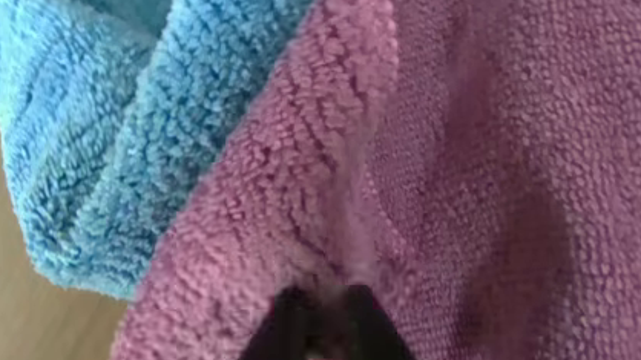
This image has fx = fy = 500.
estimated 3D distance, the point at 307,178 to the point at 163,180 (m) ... 0.028
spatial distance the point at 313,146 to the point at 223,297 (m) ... 0.033
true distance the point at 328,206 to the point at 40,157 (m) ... 0.067
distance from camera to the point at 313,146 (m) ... 0.092
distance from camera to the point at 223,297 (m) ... 0.094
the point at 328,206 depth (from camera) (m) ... 0.095
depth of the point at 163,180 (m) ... 0.095
